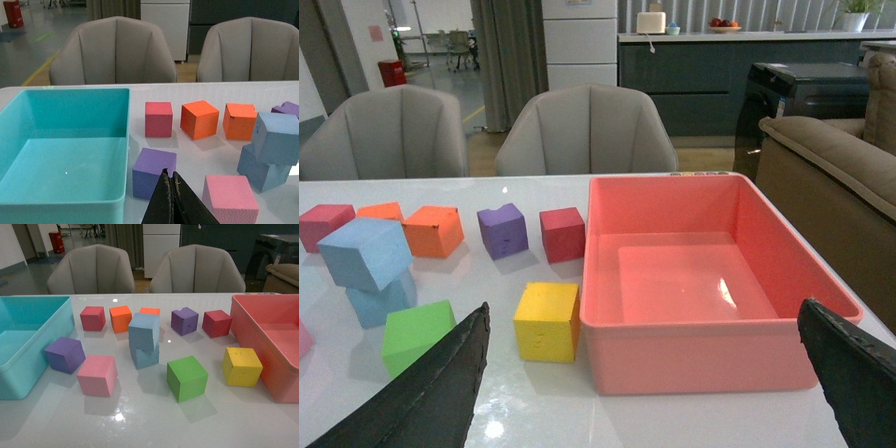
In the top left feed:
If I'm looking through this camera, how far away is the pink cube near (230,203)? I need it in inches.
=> roughly 13.2 in
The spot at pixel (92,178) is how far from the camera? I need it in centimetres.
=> roughly 46.3 cm
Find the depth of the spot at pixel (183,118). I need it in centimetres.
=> roughly 58.8 cm
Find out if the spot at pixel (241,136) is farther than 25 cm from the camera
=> yes
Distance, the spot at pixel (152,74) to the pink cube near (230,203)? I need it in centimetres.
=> roughly 70.0 cm
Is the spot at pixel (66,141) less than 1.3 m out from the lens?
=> yes
